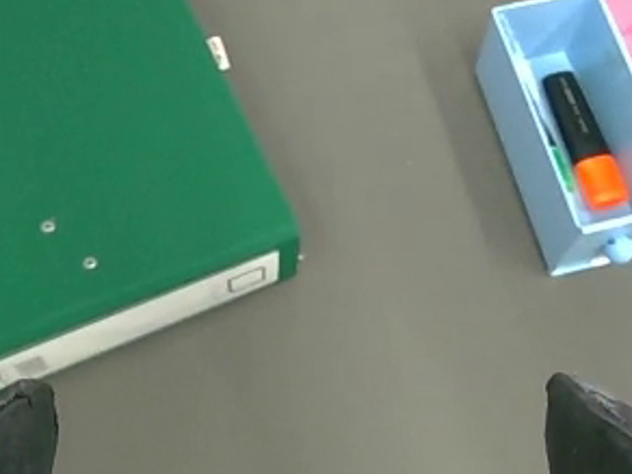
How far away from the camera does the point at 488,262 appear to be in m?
0.57

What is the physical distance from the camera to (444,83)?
24.69 inches

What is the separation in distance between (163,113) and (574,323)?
29.7cm

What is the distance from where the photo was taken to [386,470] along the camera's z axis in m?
0.51

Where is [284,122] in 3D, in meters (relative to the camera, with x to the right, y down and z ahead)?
(-0.023, -0.080, 0.605)

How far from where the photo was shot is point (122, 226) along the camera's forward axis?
484mm

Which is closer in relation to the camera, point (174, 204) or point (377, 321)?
point (174, 204)

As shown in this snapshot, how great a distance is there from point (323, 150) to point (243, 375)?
170 millimetres

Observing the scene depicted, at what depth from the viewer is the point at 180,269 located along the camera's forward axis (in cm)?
47.5

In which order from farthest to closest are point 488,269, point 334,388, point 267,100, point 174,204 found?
point 267,100, point 488,269, point 334,388, point 174,204

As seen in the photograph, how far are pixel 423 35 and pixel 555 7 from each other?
0.337 feet

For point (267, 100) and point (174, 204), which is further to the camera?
point (267, 100)

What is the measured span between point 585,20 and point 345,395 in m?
0.30

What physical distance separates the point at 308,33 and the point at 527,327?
0.27m

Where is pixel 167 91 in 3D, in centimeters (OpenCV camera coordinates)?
(-9.1, -8.8, 52.3)

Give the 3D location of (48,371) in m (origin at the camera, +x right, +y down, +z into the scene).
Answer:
(-0.162, 0.081, 0.503)

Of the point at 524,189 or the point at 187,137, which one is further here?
the point at 524,189

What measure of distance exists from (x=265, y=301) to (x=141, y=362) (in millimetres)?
88

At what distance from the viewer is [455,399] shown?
0.53 meters

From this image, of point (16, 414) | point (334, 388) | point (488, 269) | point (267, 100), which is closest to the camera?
point (16, 414)

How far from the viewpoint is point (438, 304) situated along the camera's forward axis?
1.833ft

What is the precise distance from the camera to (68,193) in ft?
1.61

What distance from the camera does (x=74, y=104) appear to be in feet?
1.69
